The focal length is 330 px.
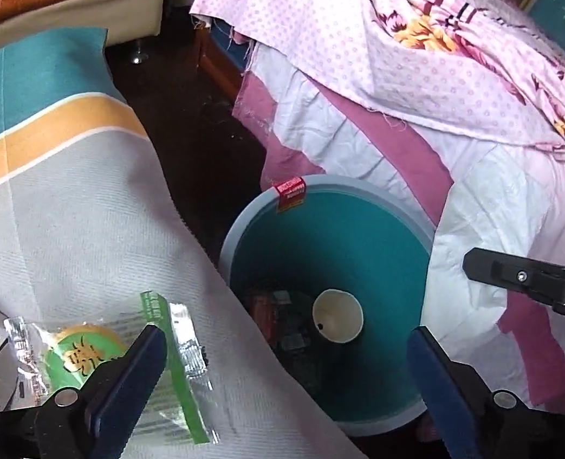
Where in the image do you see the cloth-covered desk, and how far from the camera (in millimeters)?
(88, 227), 175 millimeters

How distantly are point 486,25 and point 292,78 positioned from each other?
28.2cm

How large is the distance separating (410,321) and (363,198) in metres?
0.152

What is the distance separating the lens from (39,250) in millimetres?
160

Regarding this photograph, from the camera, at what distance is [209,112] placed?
0.976m

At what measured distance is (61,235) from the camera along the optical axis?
16.8cm

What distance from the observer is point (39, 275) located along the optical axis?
0.154 metres

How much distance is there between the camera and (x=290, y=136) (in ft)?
1.638

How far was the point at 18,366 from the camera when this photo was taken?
119mm

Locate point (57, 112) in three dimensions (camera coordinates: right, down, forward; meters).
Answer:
(-0.179, -0.095, 0.209)

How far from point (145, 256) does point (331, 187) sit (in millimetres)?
198

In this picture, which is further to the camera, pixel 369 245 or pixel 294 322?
pixel 294 322

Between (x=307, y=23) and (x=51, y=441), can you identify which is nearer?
(x=51, y=441)

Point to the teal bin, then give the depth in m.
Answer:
(380, 425), 0.215 m

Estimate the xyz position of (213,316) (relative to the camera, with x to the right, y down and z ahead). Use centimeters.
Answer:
(-3.8, 4.7, 17.5)

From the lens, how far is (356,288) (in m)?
0.433

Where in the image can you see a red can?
(266, 311)

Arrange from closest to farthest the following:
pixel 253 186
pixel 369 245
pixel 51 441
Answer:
pixel 51 441 < pixel 369 245 < pixel 253 186

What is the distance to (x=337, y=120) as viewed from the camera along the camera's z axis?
17.23 inches

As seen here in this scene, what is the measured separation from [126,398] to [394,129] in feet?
1.258

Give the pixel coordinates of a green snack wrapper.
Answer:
(163, 368)
